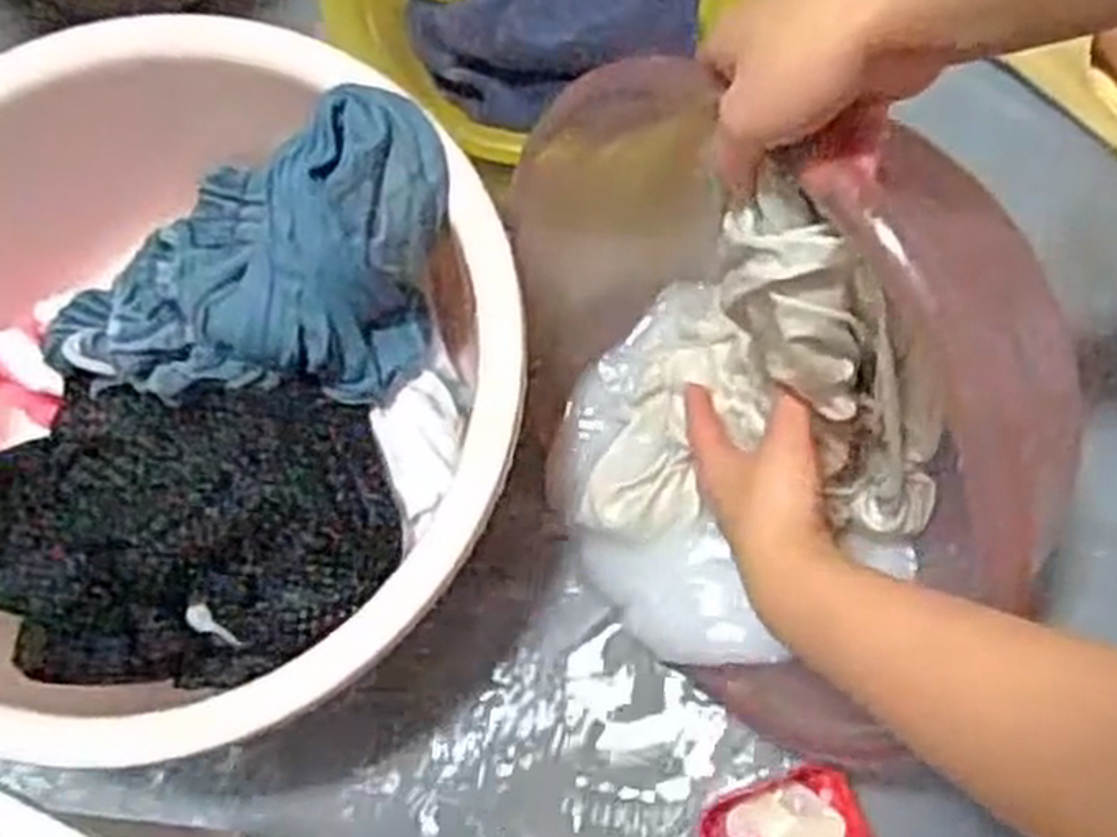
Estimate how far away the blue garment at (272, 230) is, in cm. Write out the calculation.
Opposite edges: (64, 376), (389, 90)
Real size ≈ 23.3 cm
Size in pixels = √((389 − 64)² + (376 − 90)²) = 433 px
Focal length ≈ 1190 px
Depth = focal length × real size / size in pixels = 1190 × 23.3 / 433 = 64.0 cm
